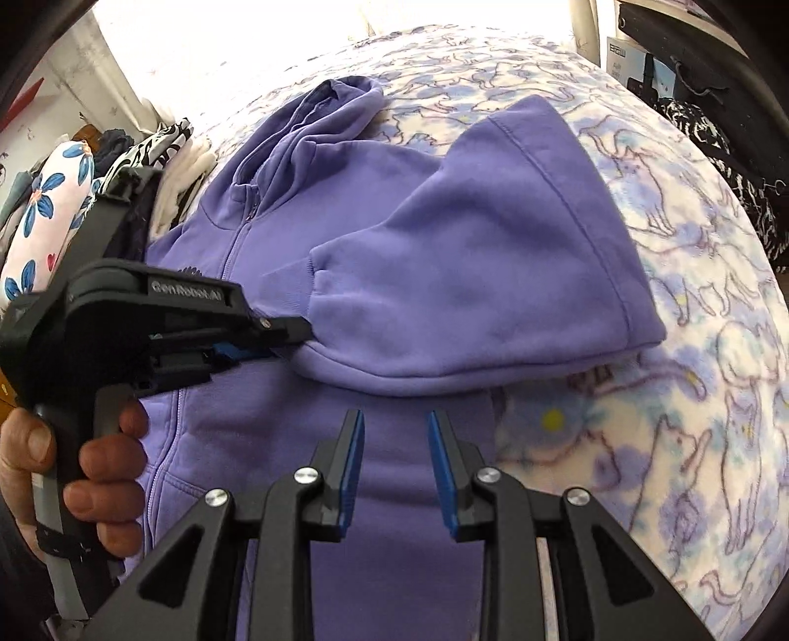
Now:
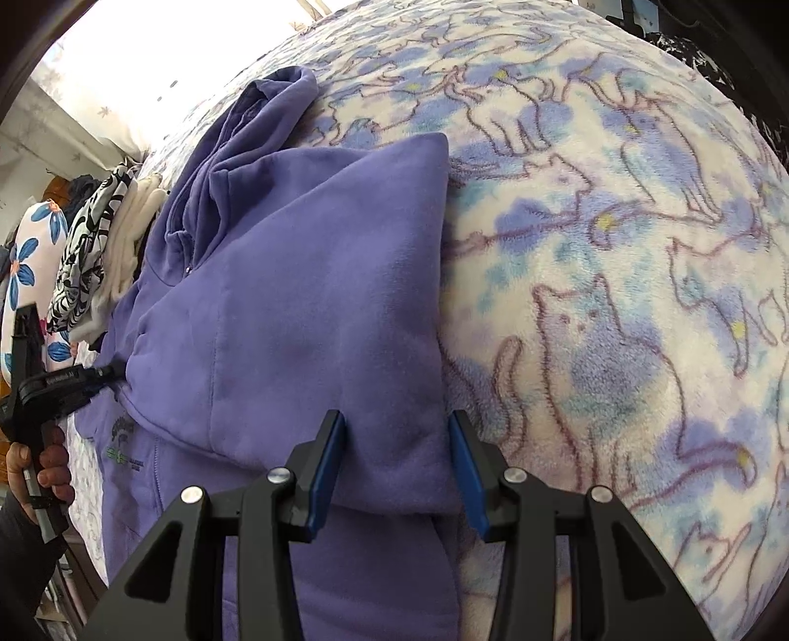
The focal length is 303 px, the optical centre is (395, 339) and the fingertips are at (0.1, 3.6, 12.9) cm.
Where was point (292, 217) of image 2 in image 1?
[371, 190]
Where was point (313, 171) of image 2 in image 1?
[391, 160]
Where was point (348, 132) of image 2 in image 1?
[411, 141]
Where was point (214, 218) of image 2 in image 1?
[288, 179]
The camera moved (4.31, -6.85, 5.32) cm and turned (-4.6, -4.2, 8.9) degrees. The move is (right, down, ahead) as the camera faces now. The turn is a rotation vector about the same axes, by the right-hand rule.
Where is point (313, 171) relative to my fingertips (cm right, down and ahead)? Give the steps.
Match in image 1: (391, 160)
Lens distortion: too large to triangulate
Estimated depth ≈ 19.1 cm
Right of the camera ≈ -6.0 cm
Down from the camera ≈ -12.3 cm
From the fingertips = (right, down, depth) - fingertips = (-6.0, -12.3, 19.1) - (0.1, 3.6, 12.9) = (-6.1, -15.9, 6.2) cm
Is that point where the fingertips would close? no
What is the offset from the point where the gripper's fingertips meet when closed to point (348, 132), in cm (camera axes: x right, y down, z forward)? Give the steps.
Match in image 1: (411, 141)
Lens distortion: too large to triangulate
Estimated depth ≈ 21.9 cm
Right of the camera ≈ -4.1 cm
Down from the camera ≈ -18.3 cm
From the fingertips = (right, down, depth) - fingertips = (-4.1, -18.3, 21.9) - (0.1, 3.6, 12.9) = (-4.2, -21.9, 9.0) cm
Is that point where the fingertips would close? no
